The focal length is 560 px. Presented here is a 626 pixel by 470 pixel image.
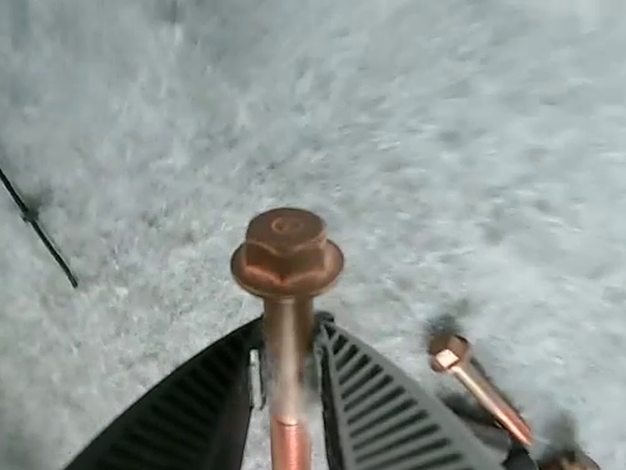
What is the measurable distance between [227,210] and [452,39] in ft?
0.378

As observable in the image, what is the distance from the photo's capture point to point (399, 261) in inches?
9.84

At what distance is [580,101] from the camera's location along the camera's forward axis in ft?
0.818

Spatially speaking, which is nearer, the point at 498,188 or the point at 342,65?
the point at 342,65

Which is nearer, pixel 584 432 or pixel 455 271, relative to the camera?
pixel 455 271

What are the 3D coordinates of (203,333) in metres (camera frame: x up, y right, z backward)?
(-0.043, -0.048, -0.241)

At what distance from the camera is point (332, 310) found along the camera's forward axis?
248 mm

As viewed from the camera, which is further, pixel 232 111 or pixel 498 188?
pixel 498 188

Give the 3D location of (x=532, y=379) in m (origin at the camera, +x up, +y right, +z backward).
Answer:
(-0.070, 0.105, -0.273)

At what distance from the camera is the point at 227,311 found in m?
0.241

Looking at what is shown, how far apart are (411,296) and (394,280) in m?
0.011

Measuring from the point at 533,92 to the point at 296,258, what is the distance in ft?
0.625

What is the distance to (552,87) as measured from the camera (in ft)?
0.806

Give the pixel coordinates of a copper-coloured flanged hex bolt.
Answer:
(286, 328)

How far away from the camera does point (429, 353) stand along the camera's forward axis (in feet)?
0.842

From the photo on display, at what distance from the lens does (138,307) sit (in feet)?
0.768

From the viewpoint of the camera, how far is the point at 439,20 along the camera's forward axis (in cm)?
23.2

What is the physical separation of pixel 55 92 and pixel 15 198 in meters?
0.044
